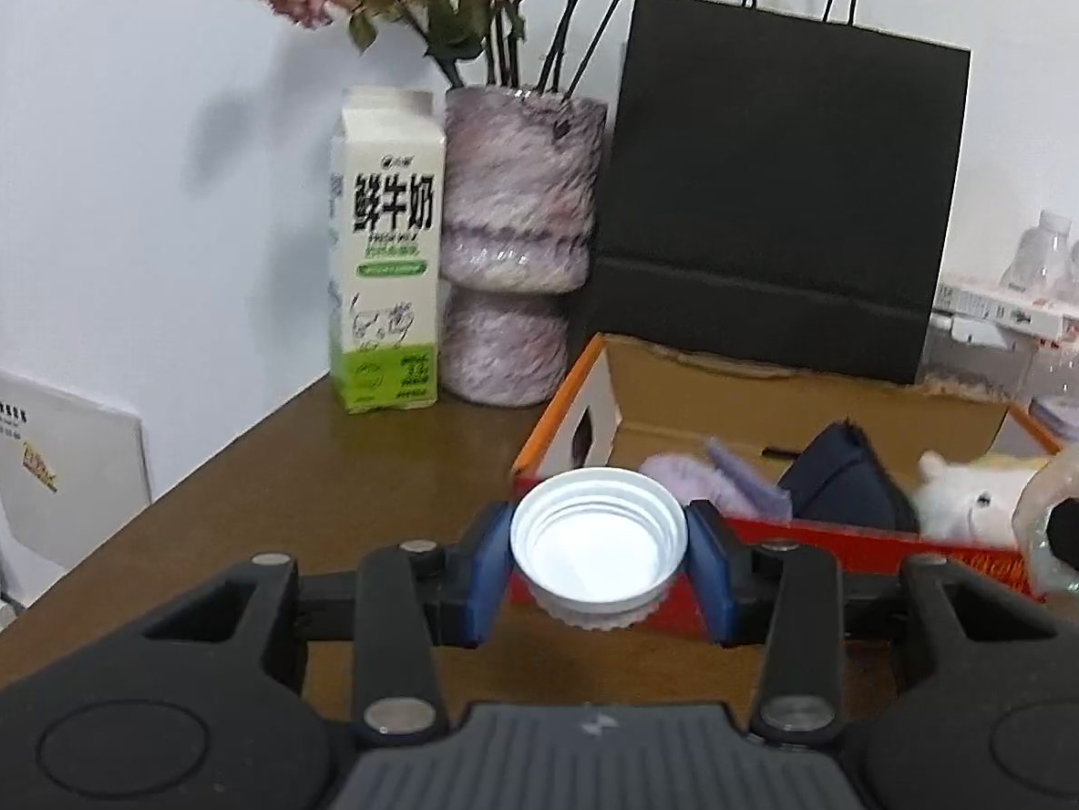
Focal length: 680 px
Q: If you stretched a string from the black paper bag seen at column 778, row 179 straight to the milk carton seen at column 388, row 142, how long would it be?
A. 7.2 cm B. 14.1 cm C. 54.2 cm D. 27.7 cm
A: D
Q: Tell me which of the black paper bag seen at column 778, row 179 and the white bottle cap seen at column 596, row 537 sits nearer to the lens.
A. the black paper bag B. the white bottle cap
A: B
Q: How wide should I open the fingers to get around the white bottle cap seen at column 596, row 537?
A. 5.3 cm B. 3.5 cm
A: B
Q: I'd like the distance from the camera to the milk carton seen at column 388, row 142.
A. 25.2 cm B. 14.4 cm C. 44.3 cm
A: C
